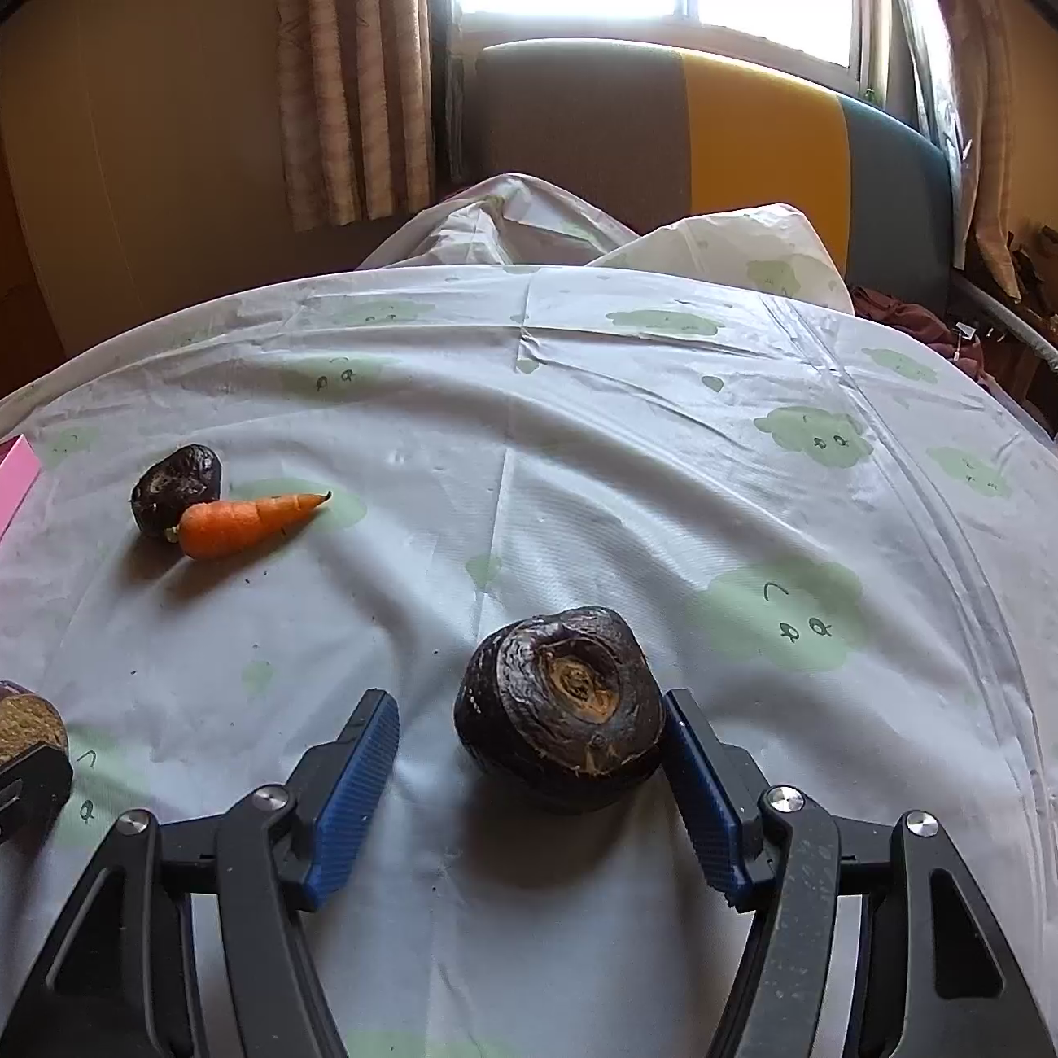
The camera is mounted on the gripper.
Query: Explaining to a person looking back at the camera: is the dark round tuber at column 558, row 710 on their right or left relative to the carrot at column 224, row 526?
A. left
B. right
Result: A. left
Query: Is pulling the dark round tuber at column 558, row 710 to the left in the photo a way to move it away from the carrot at column 224, row 526?
A. yes
B. no
Result: B. no
Query: With view-space z negative in front of the camera, would the dark round tuber at column 558, row 710 or the carrot at column 224, row 526 have a z of smaller magnitude? Select the carrot at column 224, row 526 or the dark round tuber at column 558, row 710.
A. the dark round tuber
B. the carrot
Result: A. the dark round tuber
Query: Scanning this photo from bottom to top, which do you reach first, the dark round tuber at column 558, row 710 or the carrot at column 224, row 526?
A. the carrot
B. the dark round tuber
Result: B. the dark round tuber
